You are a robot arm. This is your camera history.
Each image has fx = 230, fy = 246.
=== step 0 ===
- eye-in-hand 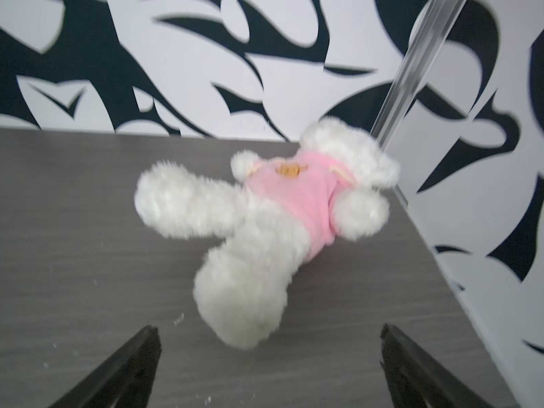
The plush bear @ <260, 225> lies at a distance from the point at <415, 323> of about twenty-one centimetres.
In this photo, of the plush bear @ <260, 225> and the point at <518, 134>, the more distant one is the point at <518, 134>.
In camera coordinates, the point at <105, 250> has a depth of twenty-seven centimetres.
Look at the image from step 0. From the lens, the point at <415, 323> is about twenty-five centimetres away.
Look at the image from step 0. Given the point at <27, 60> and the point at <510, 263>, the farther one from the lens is the point at <27, 60>.
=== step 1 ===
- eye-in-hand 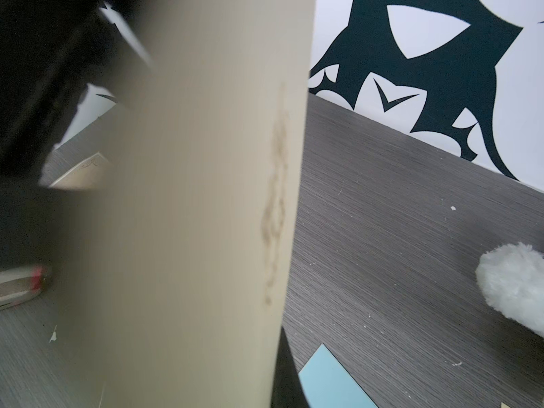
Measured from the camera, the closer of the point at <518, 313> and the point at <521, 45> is the point at <518, 313>.
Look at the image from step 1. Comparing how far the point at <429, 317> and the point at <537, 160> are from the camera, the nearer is the point at <429, 317>.
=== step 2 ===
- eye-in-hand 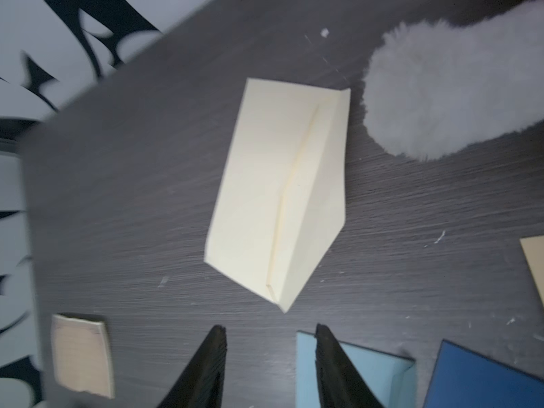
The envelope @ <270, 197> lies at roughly twenty-six centimetres from the camera.
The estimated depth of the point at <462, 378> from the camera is eighteen centimetres.
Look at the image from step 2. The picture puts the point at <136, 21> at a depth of thirty-four centimetres.
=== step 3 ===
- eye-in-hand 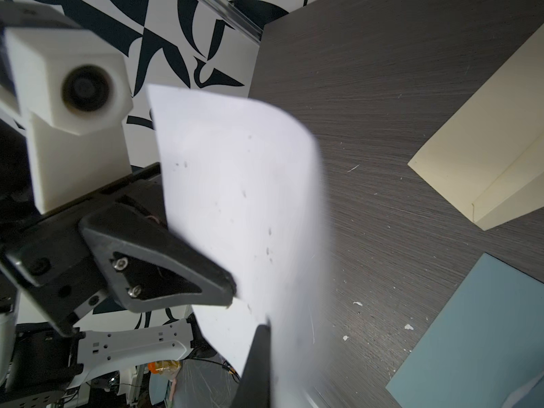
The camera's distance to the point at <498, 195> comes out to twenty-six centimetres.
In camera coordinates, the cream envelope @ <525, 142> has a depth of twenty-five centimetres.
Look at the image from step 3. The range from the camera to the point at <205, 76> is sixty-nine centimetres.
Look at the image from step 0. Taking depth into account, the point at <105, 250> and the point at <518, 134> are fifty-three centimetres apart.
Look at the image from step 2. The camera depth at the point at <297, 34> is twenty-five centimetres.
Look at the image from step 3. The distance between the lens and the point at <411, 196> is thirty-three centimetres.
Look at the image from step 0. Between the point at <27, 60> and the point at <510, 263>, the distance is seventy-five centimetres.
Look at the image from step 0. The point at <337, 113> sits forty-six centimetres from the camera.
